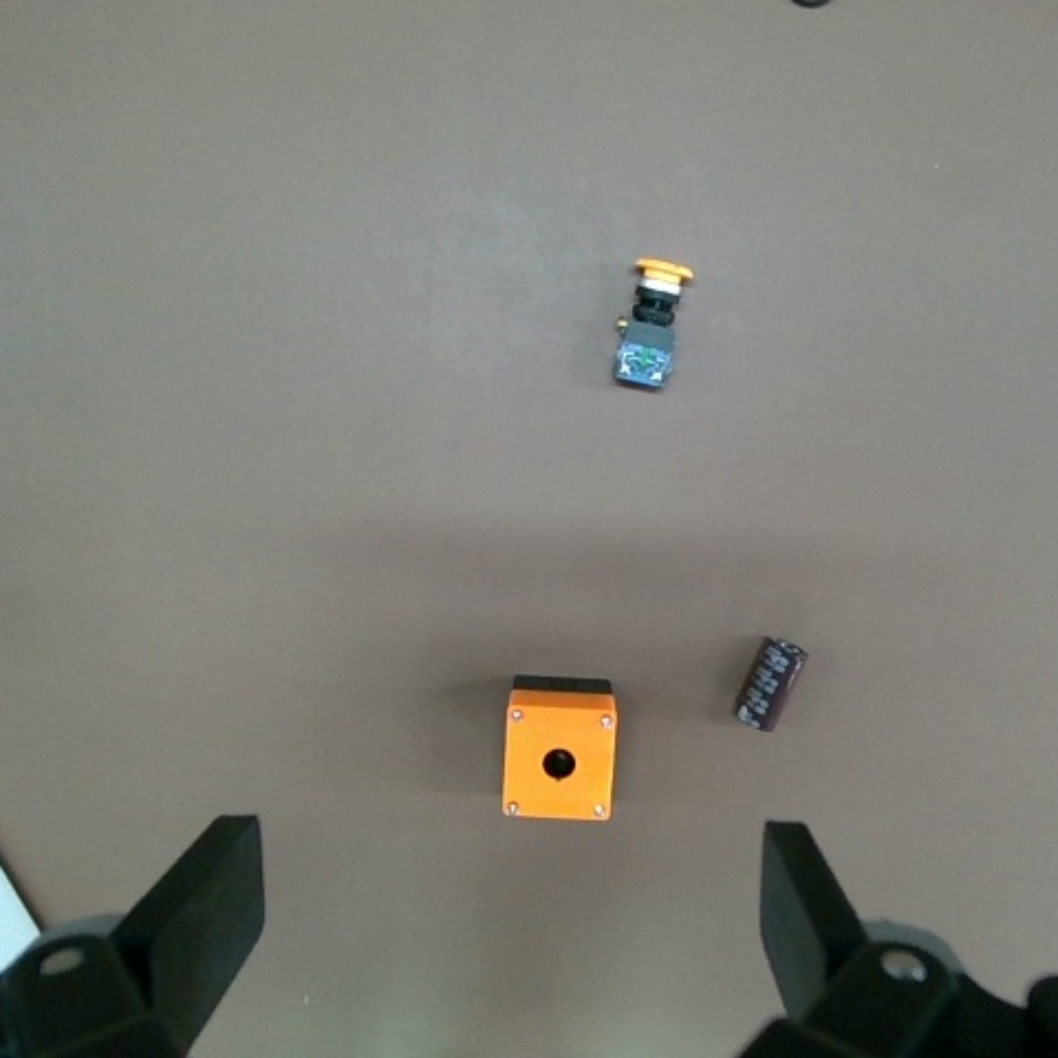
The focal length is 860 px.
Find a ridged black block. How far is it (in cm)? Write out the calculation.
Pixel: (768, 682)
Opposite edges: (748, 726), (788, 642)
Apparent span = √((788 − 748)² + (726 − 642)²) = 93 px
Physical span ≈ 6.6 cm
Distance from the camera = focal length × physical span ÷ apparent span = 860 × 6.6 ÷ 93 = 61.0 cm
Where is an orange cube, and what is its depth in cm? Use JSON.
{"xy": [560, 752], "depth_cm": 57.3}
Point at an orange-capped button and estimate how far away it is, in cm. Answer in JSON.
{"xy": [649, 329], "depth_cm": 55.1}
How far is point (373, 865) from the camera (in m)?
0.644
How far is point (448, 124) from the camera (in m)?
0.554
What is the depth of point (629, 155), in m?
0.559
